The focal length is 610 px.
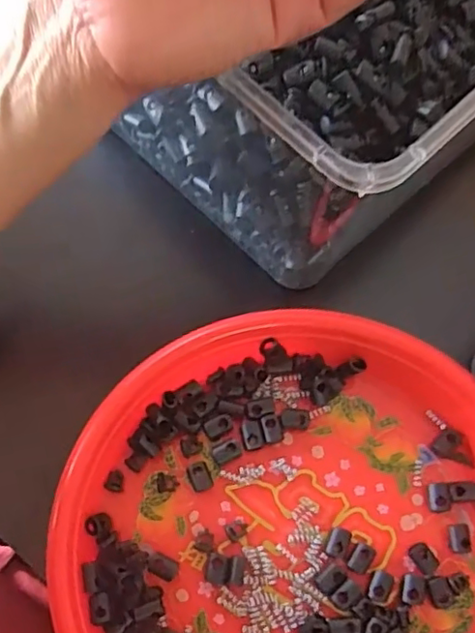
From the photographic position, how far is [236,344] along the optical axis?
32.4 cm

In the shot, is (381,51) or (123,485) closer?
(123,485)

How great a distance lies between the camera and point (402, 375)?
0.33m

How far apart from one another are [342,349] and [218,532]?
0.12 meters

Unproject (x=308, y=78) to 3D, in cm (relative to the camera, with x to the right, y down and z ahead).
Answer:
(3.3, -11.2, 32.9)

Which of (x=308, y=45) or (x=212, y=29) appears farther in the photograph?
(x=308, y=45)

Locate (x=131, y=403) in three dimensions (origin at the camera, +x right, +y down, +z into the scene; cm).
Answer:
(-5.5, 4.5, 30.7)

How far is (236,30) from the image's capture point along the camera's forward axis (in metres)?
0.21

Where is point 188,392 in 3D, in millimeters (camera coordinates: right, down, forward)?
(-27, 42, 325)

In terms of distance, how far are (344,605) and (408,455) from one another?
0.09m

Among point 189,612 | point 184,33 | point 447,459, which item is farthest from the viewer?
point 447,459

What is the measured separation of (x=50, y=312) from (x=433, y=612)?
315 mm

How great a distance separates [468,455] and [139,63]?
0.25m

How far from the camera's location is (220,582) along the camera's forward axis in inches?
11.20

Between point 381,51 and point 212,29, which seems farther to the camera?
point 381,51

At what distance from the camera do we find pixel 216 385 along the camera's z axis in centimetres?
32.7

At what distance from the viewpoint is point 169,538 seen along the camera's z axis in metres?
0.30

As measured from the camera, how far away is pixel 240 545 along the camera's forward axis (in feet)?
0.97

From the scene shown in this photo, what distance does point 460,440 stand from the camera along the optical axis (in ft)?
1.06

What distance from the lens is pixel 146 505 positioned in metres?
0.30

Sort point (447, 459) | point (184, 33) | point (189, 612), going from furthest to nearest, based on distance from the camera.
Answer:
point (447, 459), point (189, 612), point (184, 33)

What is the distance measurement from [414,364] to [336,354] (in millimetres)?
40

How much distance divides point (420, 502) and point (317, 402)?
7.4cm
